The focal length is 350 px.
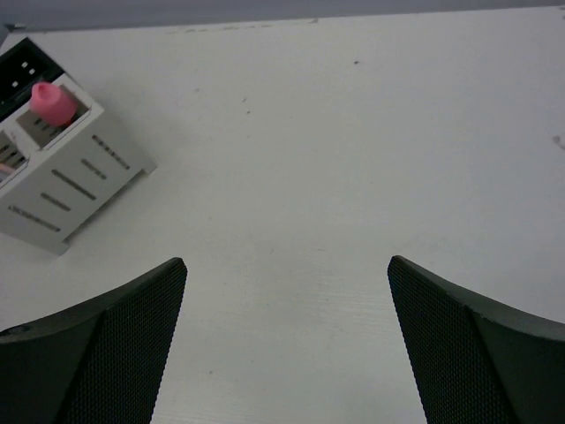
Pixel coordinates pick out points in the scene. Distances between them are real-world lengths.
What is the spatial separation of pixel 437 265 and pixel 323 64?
36.0cm

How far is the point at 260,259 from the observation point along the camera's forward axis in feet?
1.457

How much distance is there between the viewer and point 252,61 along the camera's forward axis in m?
0.587

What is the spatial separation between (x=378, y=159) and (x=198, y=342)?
13.03 inches

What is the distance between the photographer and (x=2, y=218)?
397 millimetres

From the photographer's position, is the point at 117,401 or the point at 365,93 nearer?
the point at 117,401

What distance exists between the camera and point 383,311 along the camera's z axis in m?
0.397

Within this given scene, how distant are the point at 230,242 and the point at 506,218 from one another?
1.130 feet

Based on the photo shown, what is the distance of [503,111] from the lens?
1.563 ft

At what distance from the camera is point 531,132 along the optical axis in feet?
1.499

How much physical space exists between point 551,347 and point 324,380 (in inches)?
13.90

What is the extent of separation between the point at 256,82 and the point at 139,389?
0.535 meters

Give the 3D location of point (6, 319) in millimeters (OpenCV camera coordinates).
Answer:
(-383, 137, 464)

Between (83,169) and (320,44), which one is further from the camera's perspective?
(320,44)

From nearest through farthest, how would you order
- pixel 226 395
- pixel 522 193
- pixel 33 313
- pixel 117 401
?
pixel 117 401 < pixel 226 395 < pixel 522 193 < pixel 33 313

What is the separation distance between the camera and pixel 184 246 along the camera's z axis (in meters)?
0.467

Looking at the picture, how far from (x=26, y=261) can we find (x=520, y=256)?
65.6cm

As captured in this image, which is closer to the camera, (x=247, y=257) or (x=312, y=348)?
(x=312, y=348)

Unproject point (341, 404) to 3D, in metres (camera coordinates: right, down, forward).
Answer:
(0.055, 0.198, 0.366)

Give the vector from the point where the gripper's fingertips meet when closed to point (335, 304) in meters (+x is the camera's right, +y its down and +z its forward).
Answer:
(0.055, 0.084, 0.259)

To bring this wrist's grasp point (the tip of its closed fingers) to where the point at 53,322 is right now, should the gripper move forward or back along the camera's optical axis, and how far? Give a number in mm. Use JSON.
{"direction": "back", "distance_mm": 67}

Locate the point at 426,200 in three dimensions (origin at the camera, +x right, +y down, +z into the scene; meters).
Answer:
(0.175, -0.021, 0.441)

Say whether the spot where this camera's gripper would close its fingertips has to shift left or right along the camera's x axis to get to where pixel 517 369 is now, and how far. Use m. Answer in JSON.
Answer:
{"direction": "right", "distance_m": 0.047}

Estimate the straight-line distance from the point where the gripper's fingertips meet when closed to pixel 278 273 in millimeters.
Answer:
288

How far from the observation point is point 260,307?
419mm

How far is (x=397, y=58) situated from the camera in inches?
21.33

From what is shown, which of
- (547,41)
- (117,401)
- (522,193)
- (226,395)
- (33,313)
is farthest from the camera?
(547,41)
